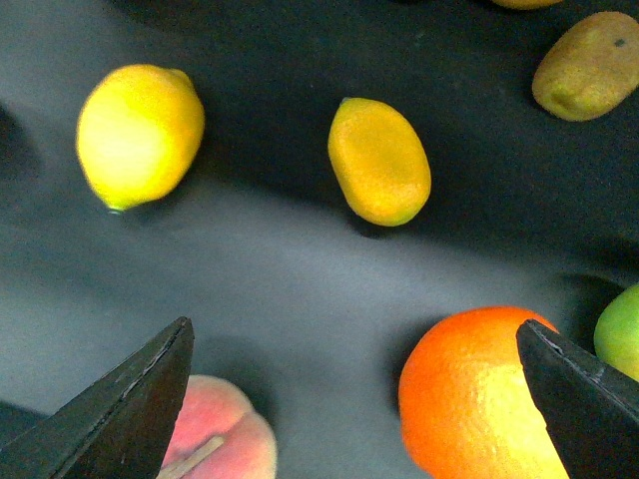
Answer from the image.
In this image, how far are the gripper's fingertips from the large orange at pixel column 473, row 424 in inches? Number only.
4.2
